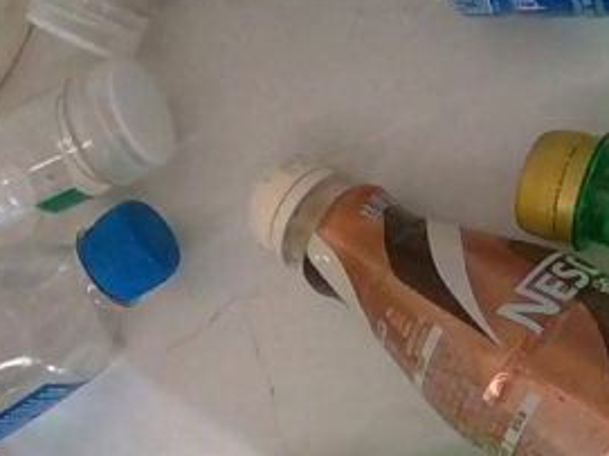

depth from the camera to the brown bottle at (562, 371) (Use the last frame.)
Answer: about 0.216 m
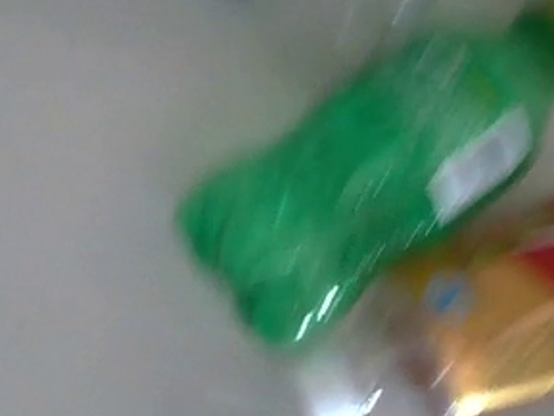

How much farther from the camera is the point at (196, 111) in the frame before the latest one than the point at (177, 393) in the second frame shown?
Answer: 0.061 m
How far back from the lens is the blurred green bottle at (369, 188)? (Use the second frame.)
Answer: about 0.221 m
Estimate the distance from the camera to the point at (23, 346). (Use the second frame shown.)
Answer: about 0.254 m
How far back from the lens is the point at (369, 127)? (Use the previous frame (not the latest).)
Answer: about 0.299 m
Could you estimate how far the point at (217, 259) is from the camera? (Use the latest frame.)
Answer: about 0.224 m
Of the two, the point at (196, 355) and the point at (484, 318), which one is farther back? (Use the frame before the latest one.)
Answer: the point at (196, 355)
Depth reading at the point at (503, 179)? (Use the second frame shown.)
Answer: about 0.236 m
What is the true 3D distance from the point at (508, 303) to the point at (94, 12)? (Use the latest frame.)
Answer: about 0.170 m
